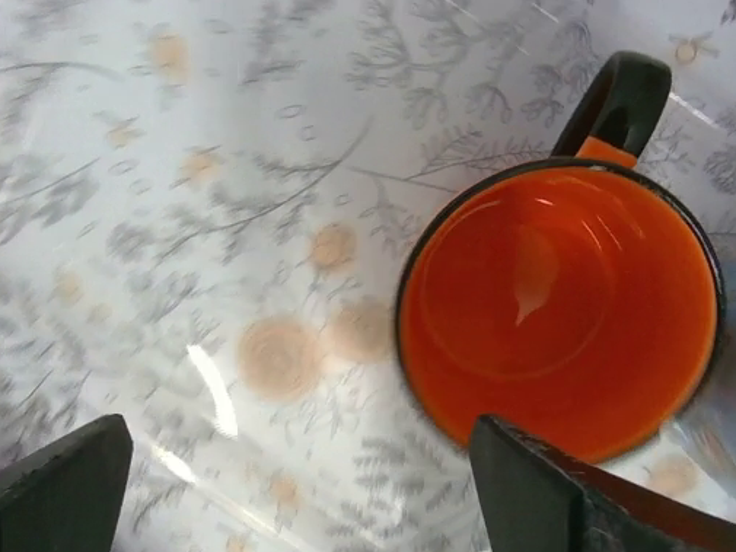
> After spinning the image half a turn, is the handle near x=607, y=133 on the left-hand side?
yes
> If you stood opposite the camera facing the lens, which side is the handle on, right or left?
left
